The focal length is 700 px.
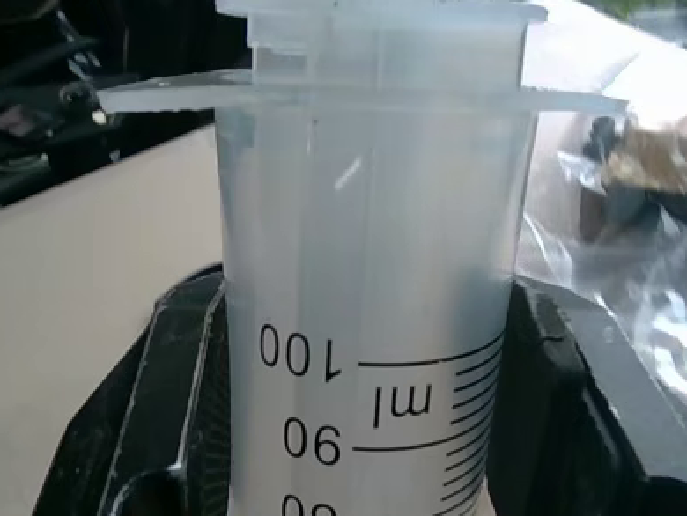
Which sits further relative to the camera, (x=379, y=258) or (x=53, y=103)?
(x=53, y=103)

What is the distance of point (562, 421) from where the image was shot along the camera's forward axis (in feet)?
0.230

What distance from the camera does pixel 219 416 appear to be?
77 millimetres

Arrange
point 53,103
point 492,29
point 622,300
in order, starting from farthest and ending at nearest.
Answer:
point 53,103, point 622,300, point 492,29

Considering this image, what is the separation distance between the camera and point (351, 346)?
0.242 ft

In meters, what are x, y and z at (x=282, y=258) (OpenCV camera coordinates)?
(-0.006, 0.000, 0.073)

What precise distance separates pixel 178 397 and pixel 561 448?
38 mm

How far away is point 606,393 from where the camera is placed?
66mm

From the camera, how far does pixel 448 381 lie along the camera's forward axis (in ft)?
0.252

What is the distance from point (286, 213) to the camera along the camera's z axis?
2.82 inches

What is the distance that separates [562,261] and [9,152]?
2.236ft

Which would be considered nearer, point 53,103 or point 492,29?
point 492,29

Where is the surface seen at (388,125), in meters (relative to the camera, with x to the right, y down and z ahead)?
(0.004, -0.013, 0.067)

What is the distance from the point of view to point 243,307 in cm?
7.8

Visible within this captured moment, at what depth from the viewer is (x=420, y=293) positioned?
0.072 meters

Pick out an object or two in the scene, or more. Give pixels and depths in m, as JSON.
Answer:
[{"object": "barrel", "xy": [369, 191], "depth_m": 0.069}]

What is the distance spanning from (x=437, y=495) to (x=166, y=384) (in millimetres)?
35

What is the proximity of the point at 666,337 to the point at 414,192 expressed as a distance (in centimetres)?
27.5
